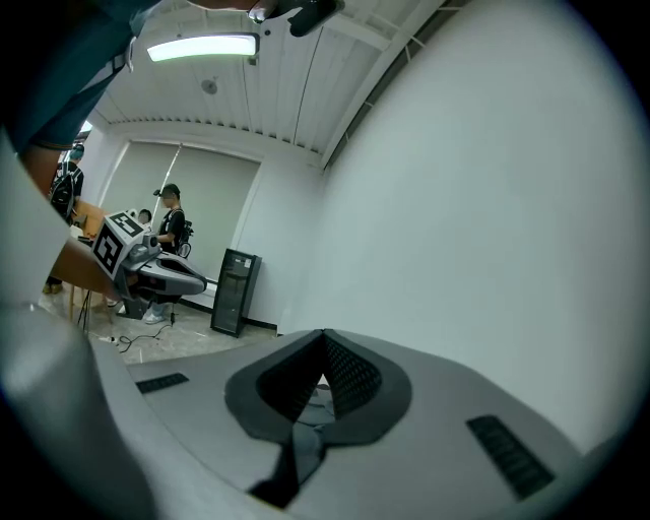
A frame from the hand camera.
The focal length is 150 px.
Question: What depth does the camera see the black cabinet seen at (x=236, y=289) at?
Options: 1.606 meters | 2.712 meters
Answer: 1.606 meters

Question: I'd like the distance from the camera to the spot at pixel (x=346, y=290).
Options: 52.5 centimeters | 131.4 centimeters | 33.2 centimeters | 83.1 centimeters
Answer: 83.1 centimeters

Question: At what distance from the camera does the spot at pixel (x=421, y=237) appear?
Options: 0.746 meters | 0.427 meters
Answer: 0.427 meters

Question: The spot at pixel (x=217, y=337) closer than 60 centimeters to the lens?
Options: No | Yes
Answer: No

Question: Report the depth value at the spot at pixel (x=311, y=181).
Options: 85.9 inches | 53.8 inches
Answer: 85.9 inches

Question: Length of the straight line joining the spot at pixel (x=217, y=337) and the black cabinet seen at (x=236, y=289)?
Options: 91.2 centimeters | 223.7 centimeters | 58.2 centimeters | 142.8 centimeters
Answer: 58.2 centimeters

